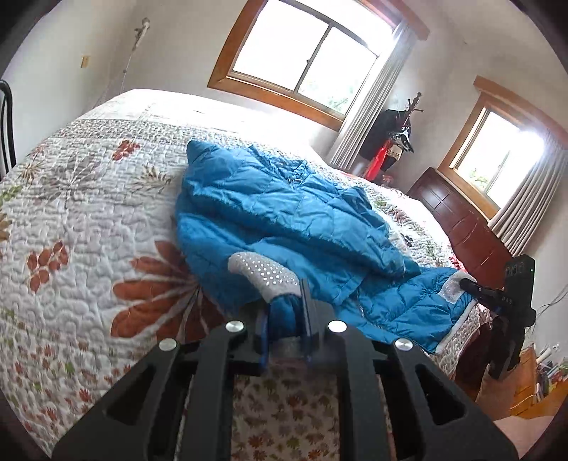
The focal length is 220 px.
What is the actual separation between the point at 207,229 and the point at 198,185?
8.9 cm

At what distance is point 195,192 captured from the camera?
28.9 centimetres

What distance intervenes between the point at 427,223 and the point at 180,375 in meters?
2.390

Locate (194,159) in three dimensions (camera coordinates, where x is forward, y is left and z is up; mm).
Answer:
(347, 160, 131)

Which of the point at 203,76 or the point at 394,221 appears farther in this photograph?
the point at 203,76

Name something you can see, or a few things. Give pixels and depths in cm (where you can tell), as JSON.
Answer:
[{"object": "dark wooden dresser", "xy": [461, 227], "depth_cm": 180.9}, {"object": "blue quilted jacket", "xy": [284, 213], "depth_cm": 32.2}, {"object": "coat rack", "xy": [397, 142], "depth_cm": 214.5}, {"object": "floral bedspread", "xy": [88, 231]}]

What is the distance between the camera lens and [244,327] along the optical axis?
75 mm

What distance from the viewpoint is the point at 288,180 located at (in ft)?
1.687

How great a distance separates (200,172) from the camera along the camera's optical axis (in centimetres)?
32.5

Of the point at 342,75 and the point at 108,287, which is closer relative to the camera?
the point at 108,287

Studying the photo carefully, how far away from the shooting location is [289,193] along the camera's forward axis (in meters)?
0.383

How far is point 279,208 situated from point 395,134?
2365 millimetres

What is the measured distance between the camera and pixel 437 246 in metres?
0.744

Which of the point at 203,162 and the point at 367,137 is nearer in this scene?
the point at 203,162

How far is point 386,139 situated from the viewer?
7.190 feet

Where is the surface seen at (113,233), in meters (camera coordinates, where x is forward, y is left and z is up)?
(0.219, 0.223, -0.001)

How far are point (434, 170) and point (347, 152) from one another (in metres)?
1.223

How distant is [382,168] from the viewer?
2.517 meters
